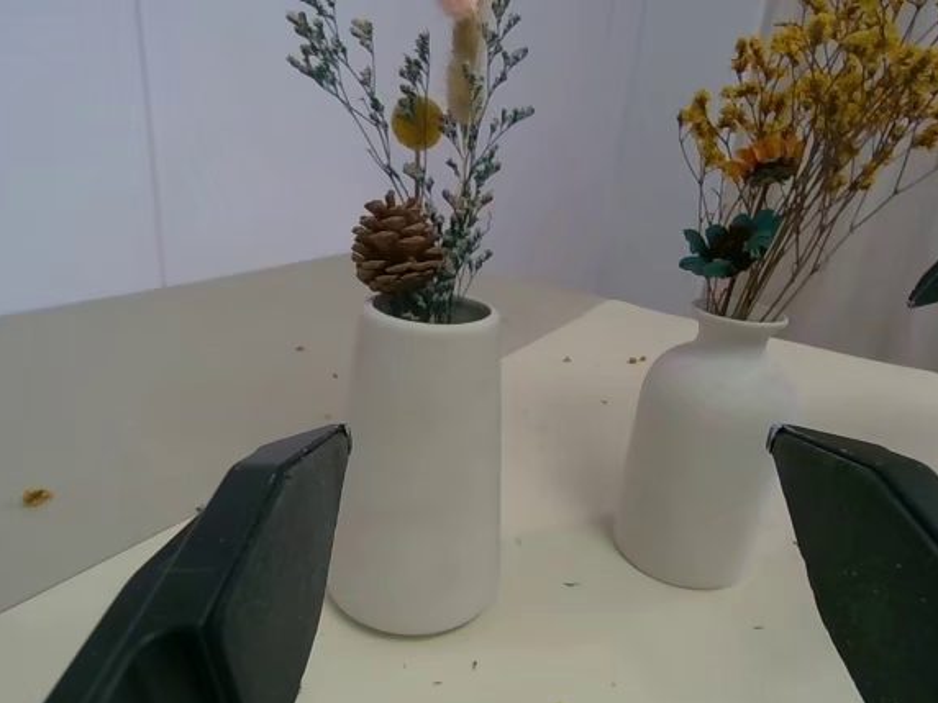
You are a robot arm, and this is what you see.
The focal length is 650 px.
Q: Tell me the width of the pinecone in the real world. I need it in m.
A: 0.032
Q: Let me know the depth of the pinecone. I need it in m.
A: 0.243
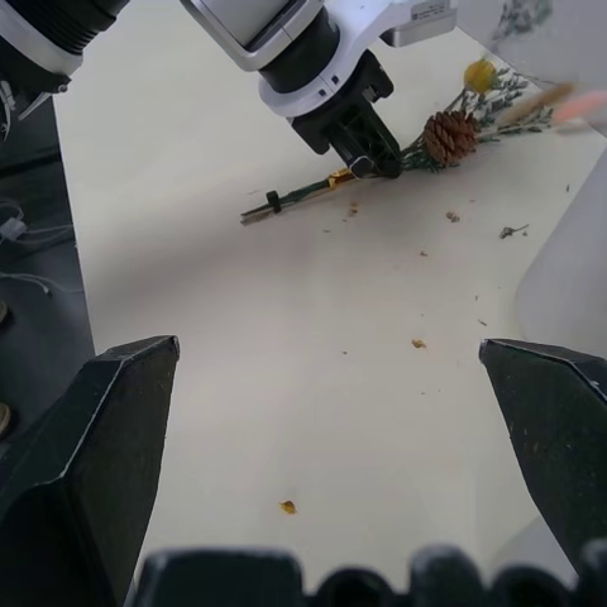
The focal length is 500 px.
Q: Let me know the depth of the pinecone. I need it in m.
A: 0.359
